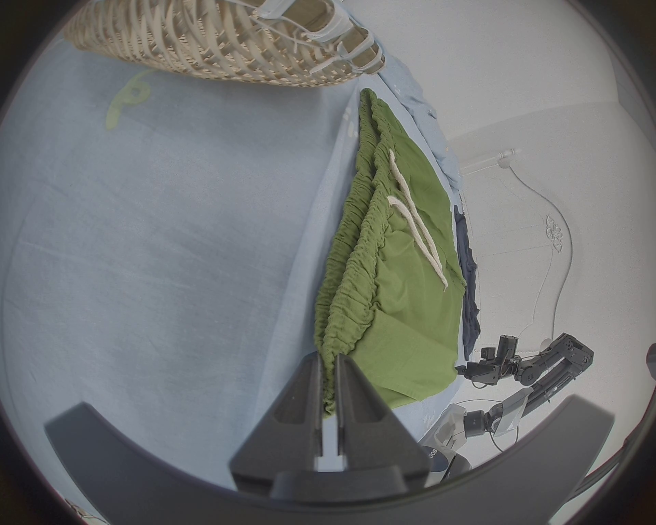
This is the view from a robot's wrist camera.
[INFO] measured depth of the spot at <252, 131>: 4 inches.
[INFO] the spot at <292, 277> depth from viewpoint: 4 inches.
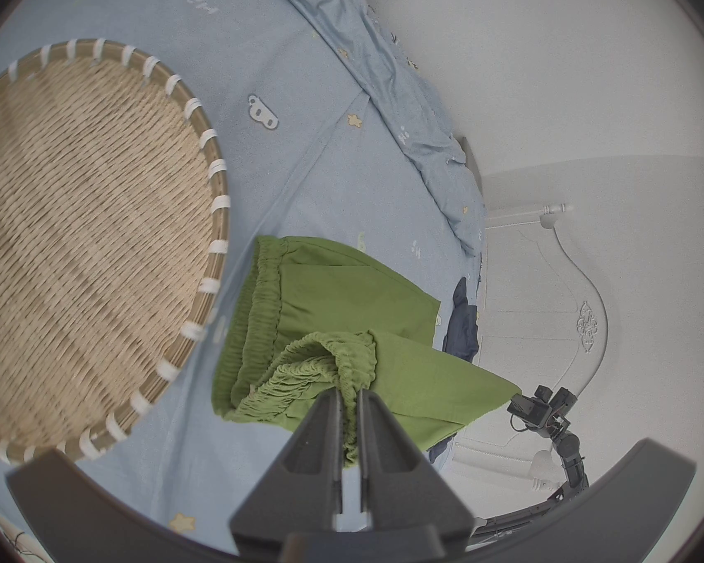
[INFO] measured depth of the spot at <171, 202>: 5 inches.
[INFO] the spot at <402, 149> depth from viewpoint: 19 inches.
